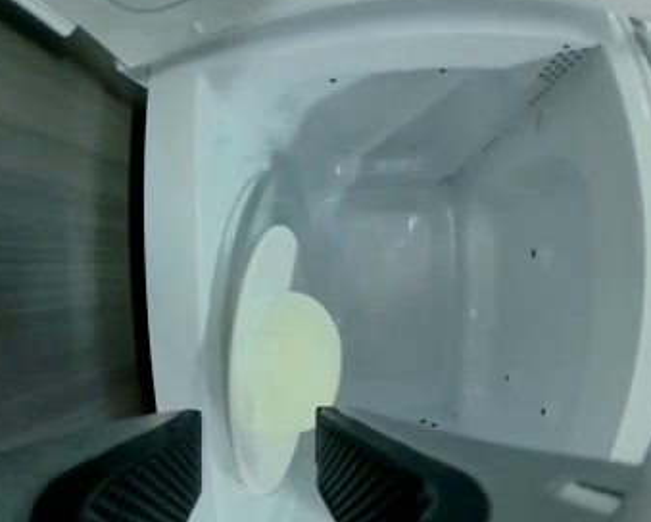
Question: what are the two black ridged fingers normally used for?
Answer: they're used for gripping and picking things up.

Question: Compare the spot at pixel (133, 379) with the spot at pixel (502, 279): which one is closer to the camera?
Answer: The spot at pixel (133, 379)

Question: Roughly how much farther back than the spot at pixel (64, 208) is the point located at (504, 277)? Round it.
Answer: 17 cm

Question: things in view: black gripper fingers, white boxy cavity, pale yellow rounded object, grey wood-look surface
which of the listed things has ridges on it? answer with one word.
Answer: fingers

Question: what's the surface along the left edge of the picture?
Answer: a grey wood-look surface

